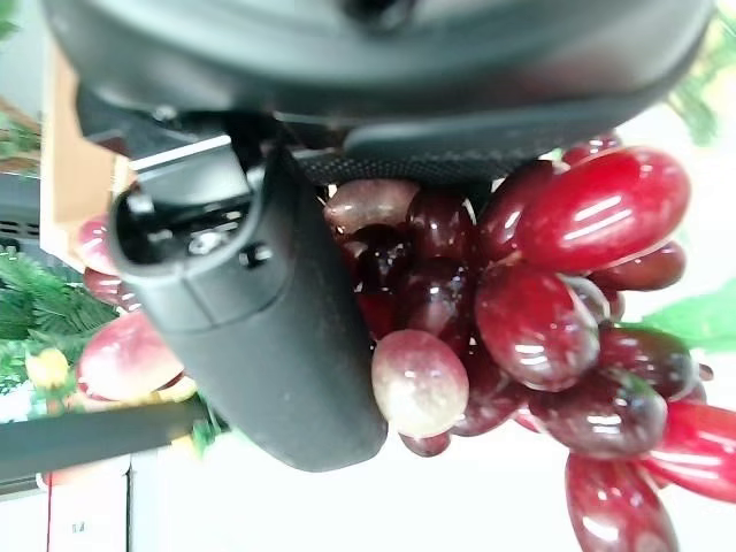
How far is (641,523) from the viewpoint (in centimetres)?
8.0

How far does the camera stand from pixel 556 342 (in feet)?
0.221

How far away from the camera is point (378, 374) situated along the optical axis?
0.075 metres

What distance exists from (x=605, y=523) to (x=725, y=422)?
0.125ft

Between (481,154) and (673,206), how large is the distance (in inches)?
1.50

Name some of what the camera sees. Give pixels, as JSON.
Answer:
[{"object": "glossy red grapes", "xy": [542, 312]}]

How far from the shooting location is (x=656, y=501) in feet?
0.272

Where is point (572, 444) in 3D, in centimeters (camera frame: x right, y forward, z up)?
(4.7, 8.0, -3.6)

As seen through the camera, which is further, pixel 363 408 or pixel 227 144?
pixel 363 408

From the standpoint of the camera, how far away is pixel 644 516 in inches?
3.15

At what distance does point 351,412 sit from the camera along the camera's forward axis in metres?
0.074

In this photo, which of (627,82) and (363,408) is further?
(363,408)

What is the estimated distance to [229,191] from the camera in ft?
0.173

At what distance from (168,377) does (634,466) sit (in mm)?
144

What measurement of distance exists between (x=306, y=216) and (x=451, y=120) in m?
0.028

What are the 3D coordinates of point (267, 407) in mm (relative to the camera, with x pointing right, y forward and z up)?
(-19, 66, -23)

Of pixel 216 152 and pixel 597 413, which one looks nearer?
pixel 216 152

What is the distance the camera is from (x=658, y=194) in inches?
2.59
